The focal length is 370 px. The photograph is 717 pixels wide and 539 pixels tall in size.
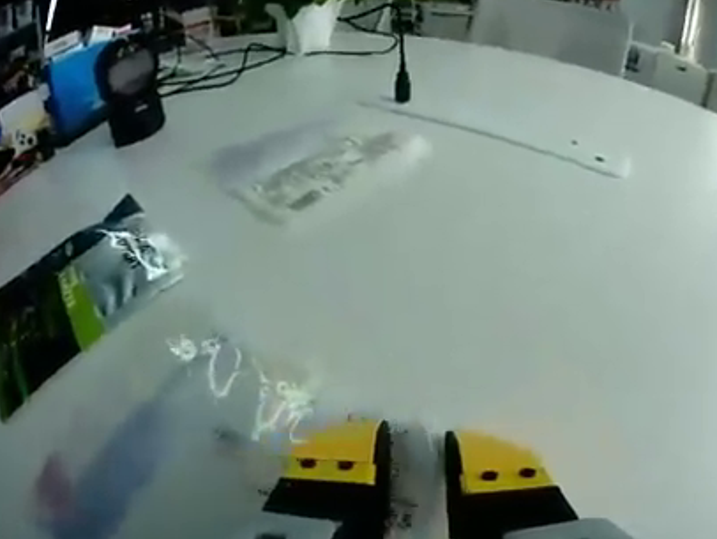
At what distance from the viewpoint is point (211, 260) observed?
20.7 cm

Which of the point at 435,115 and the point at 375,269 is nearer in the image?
the point at 375,269

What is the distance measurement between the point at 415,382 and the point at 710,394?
0.450ft

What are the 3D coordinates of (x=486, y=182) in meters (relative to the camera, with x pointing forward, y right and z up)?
(0.249, 0.090, 0.062)

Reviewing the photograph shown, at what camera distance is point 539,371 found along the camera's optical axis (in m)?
0.14

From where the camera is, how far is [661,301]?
0.493ft

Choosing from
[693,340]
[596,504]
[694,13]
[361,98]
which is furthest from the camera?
[694,13]

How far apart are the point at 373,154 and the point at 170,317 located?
0.19 meters

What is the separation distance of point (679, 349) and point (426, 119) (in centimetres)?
31.0

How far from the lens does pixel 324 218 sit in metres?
0.23

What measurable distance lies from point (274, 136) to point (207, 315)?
224 millimetres

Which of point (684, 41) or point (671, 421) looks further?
point (684, 41)

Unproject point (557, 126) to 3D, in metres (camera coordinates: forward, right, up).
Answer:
(0.335, 0.206, 0.153)

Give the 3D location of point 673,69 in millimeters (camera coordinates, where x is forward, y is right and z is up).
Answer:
(1537, 2004, 1327)

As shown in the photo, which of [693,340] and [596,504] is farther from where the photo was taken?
[693,340]

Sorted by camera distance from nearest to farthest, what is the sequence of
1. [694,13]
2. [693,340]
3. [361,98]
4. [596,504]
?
[596,504]
[693,340]
[361,98]
[694,13]

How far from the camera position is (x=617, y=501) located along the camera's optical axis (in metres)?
0.09

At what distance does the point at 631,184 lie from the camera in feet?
0.79

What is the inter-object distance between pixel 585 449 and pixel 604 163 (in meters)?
0.27

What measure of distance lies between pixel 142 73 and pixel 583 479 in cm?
53.7

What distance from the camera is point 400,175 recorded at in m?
0.26

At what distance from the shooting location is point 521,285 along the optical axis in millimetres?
173

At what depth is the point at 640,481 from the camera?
0.09 metres
